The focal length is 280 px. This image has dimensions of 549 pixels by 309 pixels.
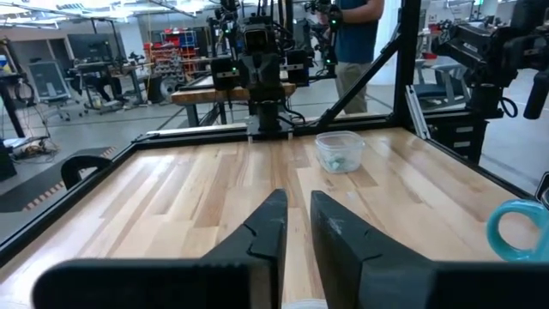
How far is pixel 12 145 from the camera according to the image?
10.056ft

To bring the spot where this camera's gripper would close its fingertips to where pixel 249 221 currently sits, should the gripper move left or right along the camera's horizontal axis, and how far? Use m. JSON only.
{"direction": "left", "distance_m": 0.018}

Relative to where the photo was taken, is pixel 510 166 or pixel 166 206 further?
pixel 510 166

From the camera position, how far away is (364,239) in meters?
0.068

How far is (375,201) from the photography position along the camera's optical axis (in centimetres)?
43.2

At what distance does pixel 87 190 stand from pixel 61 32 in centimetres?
466.0

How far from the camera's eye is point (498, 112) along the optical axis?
0.723 metres

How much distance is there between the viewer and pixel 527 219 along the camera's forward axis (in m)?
0.363

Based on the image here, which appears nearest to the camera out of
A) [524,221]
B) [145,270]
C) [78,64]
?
[145,270]

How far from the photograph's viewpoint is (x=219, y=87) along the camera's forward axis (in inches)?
21.94

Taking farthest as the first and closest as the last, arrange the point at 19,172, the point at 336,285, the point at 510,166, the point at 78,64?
the point at 78,64 > the point at 19,172 > the point at 510,166 > the point at 336,285

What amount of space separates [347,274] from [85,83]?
5110mm

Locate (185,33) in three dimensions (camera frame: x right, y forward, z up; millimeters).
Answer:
(-1257, 3816, 1704)

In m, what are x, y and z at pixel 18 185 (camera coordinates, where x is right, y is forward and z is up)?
(-2.350, 2.501, -0.259)

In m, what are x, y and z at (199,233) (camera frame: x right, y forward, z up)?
(-0.109, 0.393, -0.107)

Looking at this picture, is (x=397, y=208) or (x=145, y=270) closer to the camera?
(x=145, y=270)

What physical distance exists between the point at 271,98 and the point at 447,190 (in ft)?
1.442

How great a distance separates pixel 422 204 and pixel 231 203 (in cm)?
29.8

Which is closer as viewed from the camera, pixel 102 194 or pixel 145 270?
pixel 145 270

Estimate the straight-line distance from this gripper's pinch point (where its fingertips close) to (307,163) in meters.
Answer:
0.478

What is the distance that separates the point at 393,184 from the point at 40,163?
3.707 metres

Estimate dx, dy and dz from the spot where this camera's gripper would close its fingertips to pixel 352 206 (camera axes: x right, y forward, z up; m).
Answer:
(0.107, 0.315, -0.056)

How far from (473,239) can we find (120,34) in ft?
15.911

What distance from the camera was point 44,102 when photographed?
392.2 cm

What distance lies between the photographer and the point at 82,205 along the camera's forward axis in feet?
1.618

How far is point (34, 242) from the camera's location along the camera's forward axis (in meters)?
0.401

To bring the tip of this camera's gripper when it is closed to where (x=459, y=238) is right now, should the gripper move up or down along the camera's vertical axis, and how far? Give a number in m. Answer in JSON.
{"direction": "down", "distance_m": 0.081}
